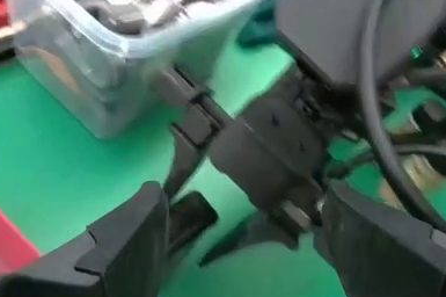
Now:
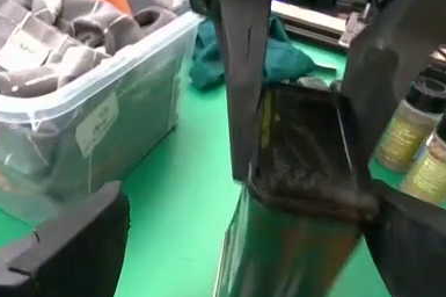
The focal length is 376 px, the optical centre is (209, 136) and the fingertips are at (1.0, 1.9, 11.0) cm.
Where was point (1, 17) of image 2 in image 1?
out of view
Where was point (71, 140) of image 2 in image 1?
[138, 70]
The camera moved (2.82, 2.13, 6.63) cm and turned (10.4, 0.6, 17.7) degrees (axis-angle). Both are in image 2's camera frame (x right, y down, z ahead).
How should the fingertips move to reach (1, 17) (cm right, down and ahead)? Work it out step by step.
Match in image 1: out of view, so can't triangulate
Depth by eye ≈ 27.5 cm
Right of the camera ≈ -15.4 cm
Down from the camera ≈ -8.7 cm
From the fingertips = (right, down, depth) - fingertips = (-15.4, -8.7, 27.5) - (1.0, 1.9, 11.0) = (-16.4, -10.6, 16.5) cm
Would the fingertips close on that exact spot? no
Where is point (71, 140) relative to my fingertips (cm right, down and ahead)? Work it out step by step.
Match in image 1: (138, 70)
Lens distortion: small
Corrected for the turn = (138, 70) rotated by (-10.4, -0.6, -17.7) degrees = (129, 163)
Shift in x = 129 - 71 = 58 px
Pixels from centre = 129 - 209 = -80 px
Depth = (focal length · move right - pixels from centre · move ahead) / shift = (376 · 2.82 - (-80) · 6.63) / 58 = (1060.32 - (-530.4)) / 58 = 1590.72 / 58 = 27.4 cm
Right of the camera = (x - centre x) · depth / focal length = (71 - 209) · 27.4 / 376 = -10.1 cm
Down from the camera = (y - centre y) · depth / focal length = (140 - 136) · 27.4 / 376 = 0.3 cm
From the fingertips = (right, down, depth) - fingertips = (-10.1, 0.3, 27.4) - (1.0, 1.9, 11.0) = (-11.1, -1.6, 16.4) cm
Would the fingertips close on that exact spot? no
